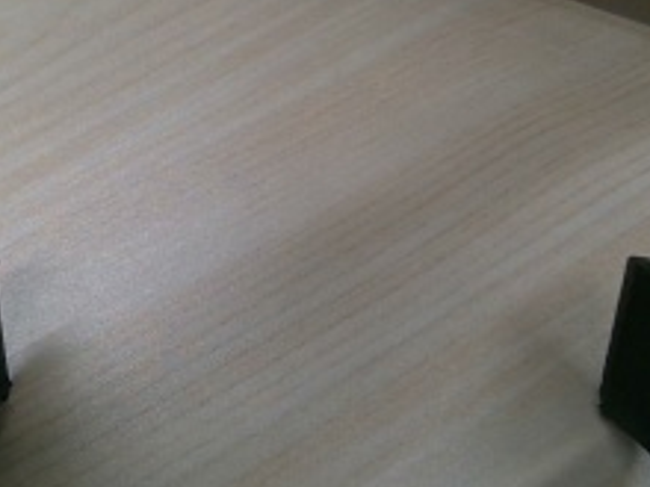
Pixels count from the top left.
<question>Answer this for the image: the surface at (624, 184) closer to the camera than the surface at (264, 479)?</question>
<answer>no</answer>
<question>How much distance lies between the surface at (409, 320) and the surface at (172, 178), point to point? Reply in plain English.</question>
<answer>Between the surface at (409, 320) and the surface at (172, 178), the distance is 4.9 centimetres.</answer>
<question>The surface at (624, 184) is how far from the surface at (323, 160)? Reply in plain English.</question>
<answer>Taking depth into account, the surface at (323, 160) and the surface at (624, 184) are 5.6 centimetres apart.</answer>
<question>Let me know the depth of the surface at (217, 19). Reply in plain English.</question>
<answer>From the viewpoint of this photo, the surface at (217, 19) is 13.5 centimetres away.</answer>
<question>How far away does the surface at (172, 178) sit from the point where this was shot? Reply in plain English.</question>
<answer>From the viewpoint of this photo, the surface at (172, 178) is 11.7 centimetres away.</answer>
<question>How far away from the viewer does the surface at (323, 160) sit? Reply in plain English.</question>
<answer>The camera is separated from the surface at (323, 160) by 12.2 centimetres.</answer>
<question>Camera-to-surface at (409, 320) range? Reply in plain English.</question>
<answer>Relative to the camera, the surface at (409, 320) sits at a depth of 11.0 centimetres.</answer>
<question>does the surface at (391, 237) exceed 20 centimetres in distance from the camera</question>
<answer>no</answer>
